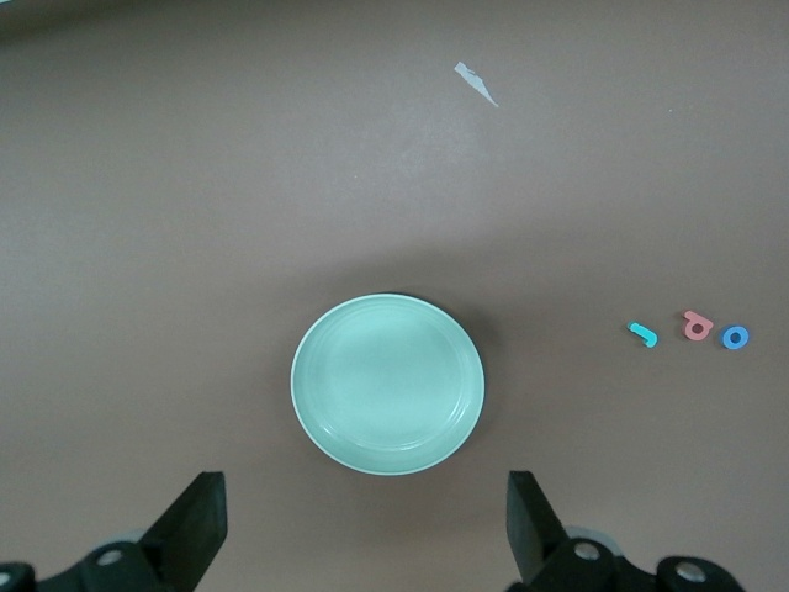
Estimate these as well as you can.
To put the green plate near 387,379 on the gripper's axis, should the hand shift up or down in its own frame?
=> down
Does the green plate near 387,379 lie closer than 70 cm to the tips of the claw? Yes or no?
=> yes
